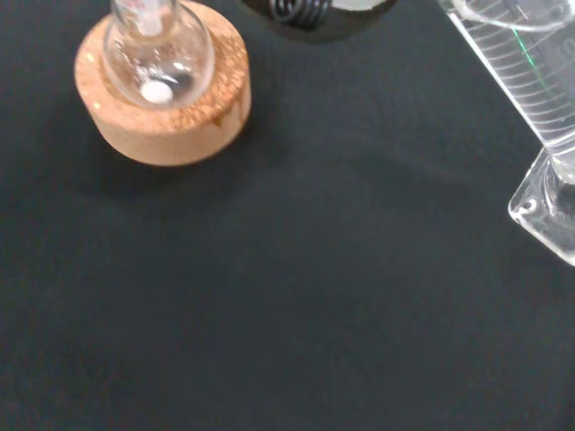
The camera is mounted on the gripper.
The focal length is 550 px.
Camera distance of pixel (14, 252) in cm? Just the number.
=> 24.5
Does pixel (456, 273) or pixel (361, 64) sit farther from the camera?
=> pixel (361, 64)
What distance separates pixel (472, 308) from the camera in cm? Just the number.
=> 24.3
the camera and pixel (413, 243) more than 10 centimeters apart? Yes or no?
=> yes
What's the depth of pixel (286, 293) in this frame in cm? Just the number.
=> 24.3
